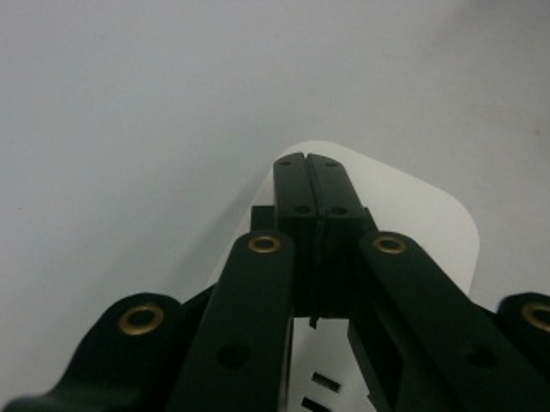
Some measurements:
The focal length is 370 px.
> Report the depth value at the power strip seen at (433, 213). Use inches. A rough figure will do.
Roughly 5 inches.
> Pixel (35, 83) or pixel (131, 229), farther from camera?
Probably pixel (35, 83).
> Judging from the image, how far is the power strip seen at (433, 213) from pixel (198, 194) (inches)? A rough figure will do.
Just about 3 inches.
